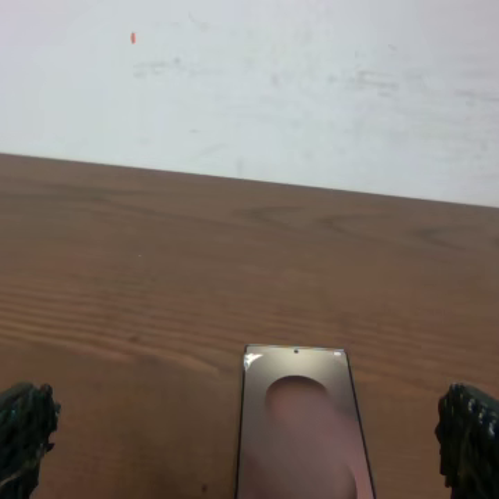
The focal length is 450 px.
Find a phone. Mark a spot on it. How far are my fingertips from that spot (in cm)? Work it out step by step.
Where the fingertips would meet: pixel (243, 409), depth: about 9.5 cm
Phone: pixel (304, 462), depth: about 26.5 cm
Forward = object depth - fingertip depth = 26.5 - 9.5 = 17.0 cm
Right of the fingertips: about 3.4 cm
Down from the fingertips: about 9.2 cm
Total distance = sqrt(forward^2 + right^2 + down^2) = sqrt(17.0^2 + 3.4^2 + 9.2^2) = 19.6 cm
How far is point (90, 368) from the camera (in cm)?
31.2
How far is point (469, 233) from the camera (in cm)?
53.6
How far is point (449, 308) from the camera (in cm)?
40.5
